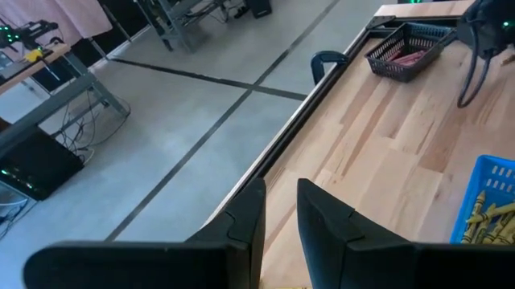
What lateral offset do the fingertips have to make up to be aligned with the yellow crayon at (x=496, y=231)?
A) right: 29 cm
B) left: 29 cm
A)
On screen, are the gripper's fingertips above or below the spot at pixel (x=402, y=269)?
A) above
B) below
A)
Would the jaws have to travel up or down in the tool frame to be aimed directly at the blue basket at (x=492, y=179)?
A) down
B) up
A)
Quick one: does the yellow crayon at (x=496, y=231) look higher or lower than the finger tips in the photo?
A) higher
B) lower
B)
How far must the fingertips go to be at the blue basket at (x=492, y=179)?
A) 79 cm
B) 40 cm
B)
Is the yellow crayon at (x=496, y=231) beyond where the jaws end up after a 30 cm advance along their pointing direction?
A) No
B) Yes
A)
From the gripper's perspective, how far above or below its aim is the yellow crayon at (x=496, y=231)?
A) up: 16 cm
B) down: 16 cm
B)
